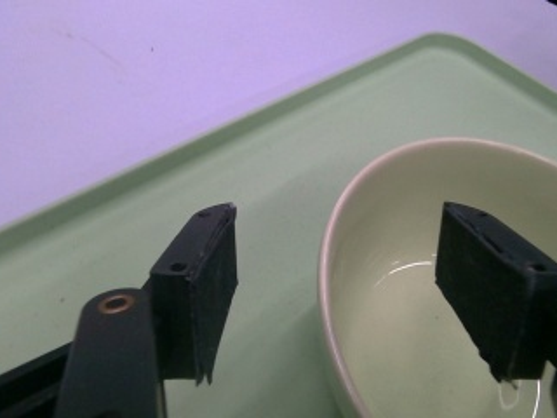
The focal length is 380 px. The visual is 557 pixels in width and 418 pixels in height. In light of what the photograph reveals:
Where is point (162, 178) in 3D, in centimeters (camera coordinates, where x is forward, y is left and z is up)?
(18.4, 5.5, 1.5)

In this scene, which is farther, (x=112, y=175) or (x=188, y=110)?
(x=188, y=110)

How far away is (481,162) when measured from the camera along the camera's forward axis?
0.454ft

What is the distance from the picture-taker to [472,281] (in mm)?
83

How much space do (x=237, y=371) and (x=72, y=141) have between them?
5.58 inches

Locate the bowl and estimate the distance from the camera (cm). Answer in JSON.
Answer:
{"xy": [404, 223], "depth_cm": 16.0}

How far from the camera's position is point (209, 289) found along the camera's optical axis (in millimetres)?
80

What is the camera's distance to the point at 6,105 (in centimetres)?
20.5

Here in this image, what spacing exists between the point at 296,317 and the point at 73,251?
0.095 meters

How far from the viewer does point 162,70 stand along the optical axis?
0.240 metres

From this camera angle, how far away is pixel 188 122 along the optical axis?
21.5 centimetres

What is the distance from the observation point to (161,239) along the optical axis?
0.167m

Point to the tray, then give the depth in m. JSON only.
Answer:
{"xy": [147, 209], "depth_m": 0.175}

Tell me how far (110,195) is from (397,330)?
5.43 inches

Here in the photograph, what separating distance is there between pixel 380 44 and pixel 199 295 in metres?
0.281

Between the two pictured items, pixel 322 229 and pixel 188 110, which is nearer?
pixel 322 229

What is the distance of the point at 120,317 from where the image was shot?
0.065m

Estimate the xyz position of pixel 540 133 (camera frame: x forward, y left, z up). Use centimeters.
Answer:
(25.2, -18.2, 5.3)

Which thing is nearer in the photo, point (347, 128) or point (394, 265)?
point (394, 265)
